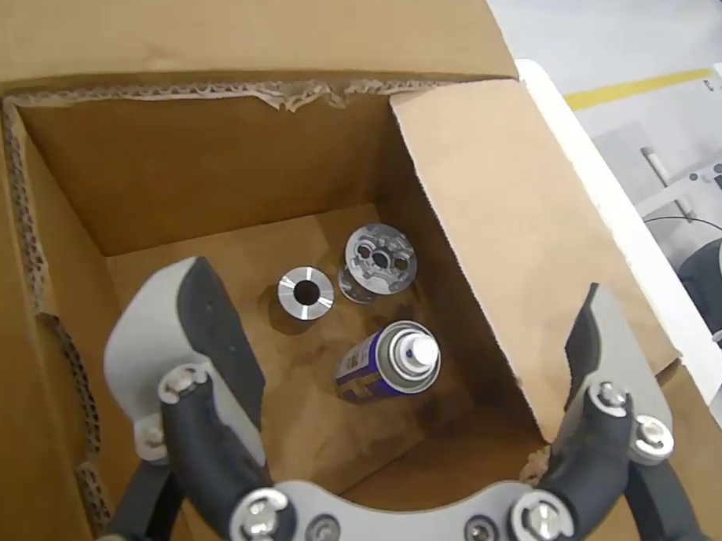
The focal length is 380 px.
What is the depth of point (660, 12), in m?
3.230
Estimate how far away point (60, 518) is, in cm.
9.3
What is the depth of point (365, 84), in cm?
21.9
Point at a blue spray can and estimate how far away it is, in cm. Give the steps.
Location: (386, 365)
Endpoints: (381, 329), (392, 396)
Size in pixels = √((392 - 381)² + (396 - 329)²) = 68 px
Physical size ≈ 4.0 cm
Depth = focal length · physical size / size in pixels = 380 · 4.0 / 68 = 22.4 cm
